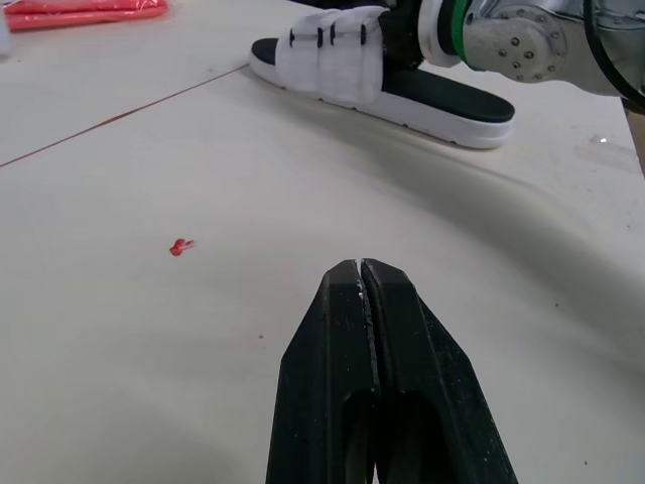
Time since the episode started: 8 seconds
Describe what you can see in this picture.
A black gripper points over a white surface with a few red marks, with a white and black slide sandal and part of another robot arm near the top and something shiny and red in the top left corner.
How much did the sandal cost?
Can't tell from the photo.
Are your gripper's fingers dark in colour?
Yes, the gripper's fingers are black.
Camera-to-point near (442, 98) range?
12.7 inches from the camera.
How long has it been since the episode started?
It has been 8 seconds since the episode started.
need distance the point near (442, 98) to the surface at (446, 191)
Close to 3.8 inches.
